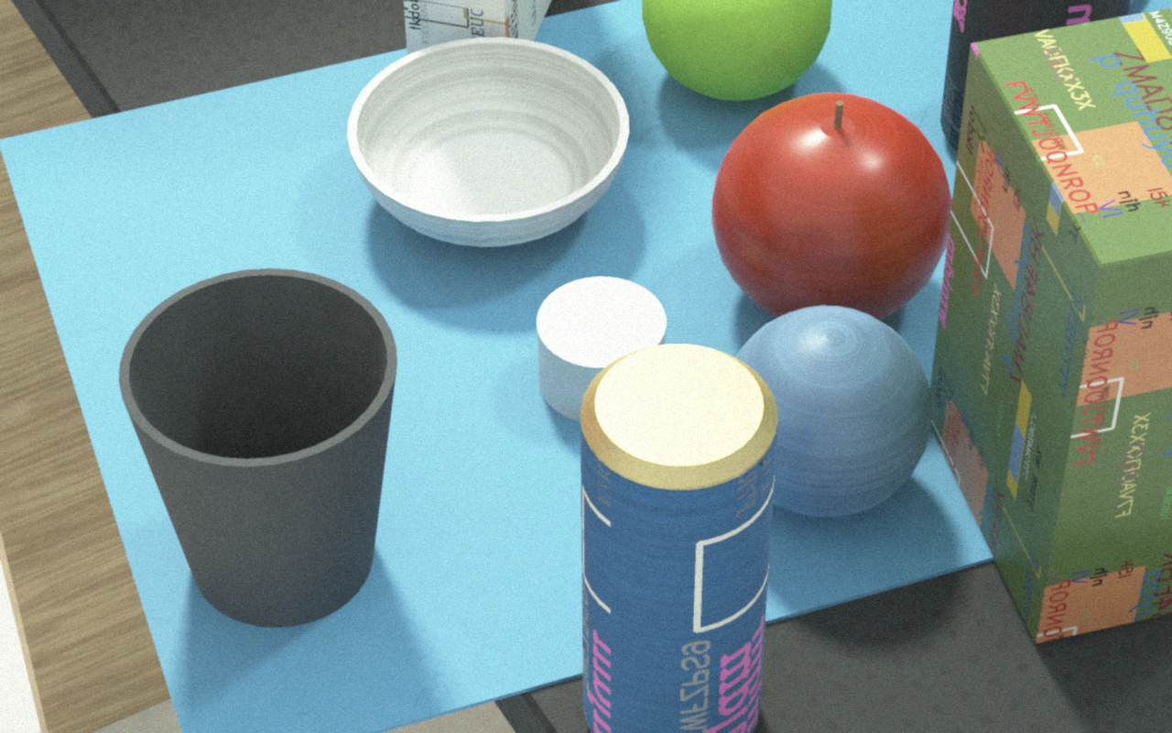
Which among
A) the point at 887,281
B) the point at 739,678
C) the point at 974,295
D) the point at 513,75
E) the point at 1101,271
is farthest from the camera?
the point at 513,75

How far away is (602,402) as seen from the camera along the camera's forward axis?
748 millimetres

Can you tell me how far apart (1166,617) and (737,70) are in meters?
0.262

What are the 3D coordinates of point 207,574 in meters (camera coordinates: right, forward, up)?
(-0.116, 0.854, -0.063)

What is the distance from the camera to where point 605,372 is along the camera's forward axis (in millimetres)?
757

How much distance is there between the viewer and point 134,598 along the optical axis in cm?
172.8

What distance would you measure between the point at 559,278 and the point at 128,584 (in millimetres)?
806

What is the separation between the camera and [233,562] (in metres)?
0.839

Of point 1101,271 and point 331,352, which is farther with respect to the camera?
point 331,352

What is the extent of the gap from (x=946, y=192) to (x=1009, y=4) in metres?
0.073

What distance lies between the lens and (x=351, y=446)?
0.809 meters

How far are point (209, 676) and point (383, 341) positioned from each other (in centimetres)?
11.8

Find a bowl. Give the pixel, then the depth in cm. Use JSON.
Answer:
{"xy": [488, 139], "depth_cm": 102.2}

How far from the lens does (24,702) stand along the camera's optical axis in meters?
1.807

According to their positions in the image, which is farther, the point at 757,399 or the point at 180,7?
the point at 180,7

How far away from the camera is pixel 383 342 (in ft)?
2.733

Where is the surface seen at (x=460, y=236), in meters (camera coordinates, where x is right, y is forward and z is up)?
(-0.043, 0.959, 0.044)

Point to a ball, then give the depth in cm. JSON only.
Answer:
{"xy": [841, 408], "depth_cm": 85.1}

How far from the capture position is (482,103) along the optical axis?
1.024 metres
